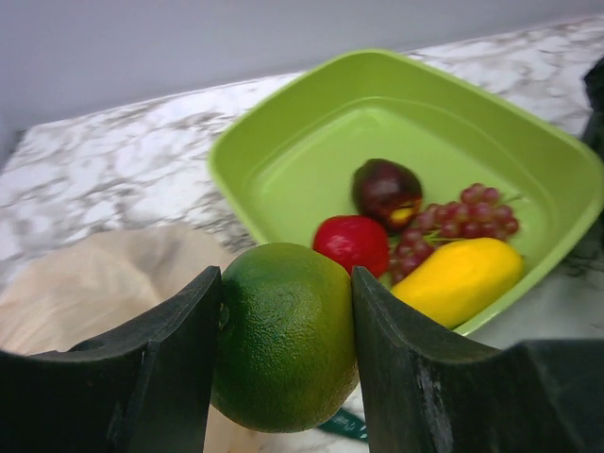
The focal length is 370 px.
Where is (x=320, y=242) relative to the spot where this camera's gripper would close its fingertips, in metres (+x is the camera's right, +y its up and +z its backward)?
(0.021, 0.007, -0.200)

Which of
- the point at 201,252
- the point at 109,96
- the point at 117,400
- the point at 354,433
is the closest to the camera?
the point at 117,400

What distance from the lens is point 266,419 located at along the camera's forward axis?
0.12 m

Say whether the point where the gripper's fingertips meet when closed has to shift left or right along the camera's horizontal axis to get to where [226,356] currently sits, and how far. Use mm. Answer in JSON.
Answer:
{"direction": "left", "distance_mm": 21}

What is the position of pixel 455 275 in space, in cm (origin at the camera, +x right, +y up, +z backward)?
(12.7, -3.9, -31.1)

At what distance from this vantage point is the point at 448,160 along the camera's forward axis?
1.445 feet

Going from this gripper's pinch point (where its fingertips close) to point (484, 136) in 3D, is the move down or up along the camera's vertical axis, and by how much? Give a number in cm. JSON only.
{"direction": "up", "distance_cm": 12.2}

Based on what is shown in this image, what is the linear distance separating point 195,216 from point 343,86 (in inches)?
10.47

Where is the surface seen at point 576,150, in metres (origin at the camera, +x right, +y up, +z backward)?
(0.239, 0.069, -0.322)

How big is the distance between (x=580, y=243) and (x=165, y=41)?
2.104 feet

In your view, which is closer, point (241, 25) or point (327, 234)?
point (327, 234)

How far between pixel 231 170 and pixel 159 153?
203 millimetres

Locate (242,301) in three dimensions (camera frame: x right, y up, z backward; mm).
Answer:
(-22, -26, -131)

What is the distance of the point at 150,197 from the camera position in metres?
0.54

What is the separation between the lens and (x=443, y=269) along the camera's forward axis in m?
0.32

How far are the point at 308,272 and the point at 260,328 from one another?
27 millimetres

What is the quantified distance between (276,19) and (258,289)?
21.85 inches

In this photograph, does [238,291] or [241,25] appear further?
[241,25]

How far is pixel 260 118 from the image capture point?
1.540 feet

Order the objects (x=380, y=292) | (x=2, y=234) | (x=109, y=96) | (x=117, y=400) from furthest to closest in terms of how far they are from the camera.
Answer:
1. (x=109, y=96)
2. (x=2, y=234)
3. (x=380, y=292)
4. (x=117, y=400)

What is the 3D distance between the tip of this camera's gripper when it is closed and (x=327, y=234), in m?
0.20

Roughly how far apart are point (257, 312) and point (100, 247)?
26.0cm

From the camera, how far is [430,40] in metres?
0.58

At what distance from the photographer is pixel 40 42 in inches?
24.25

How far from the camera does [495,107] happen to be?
0.38 meters

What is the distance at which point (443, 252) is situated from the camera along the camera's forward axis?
1.086 ft

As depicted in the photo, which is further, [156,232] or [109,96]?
[109,96]
